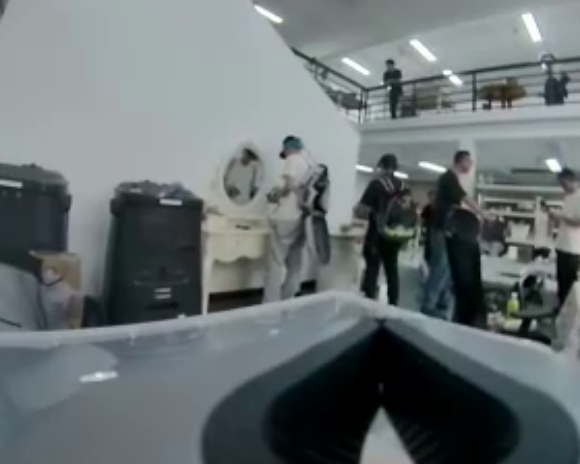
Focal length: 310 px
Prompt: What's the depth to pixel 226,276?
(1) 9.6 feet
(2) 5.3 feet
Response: (1)

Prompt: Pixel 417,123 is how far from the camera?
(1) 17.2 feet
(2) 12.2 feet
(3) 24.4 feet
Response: (1)

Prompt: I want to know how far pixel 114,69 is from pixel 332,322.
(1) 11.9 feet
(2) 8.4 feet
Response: (2)

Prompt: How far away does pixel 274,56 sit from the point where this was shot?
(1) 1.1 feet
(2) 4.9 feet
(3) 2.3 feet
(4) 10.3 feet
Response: (4)

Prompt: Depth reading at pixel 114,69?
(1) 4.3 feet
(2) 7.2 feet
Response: (2)

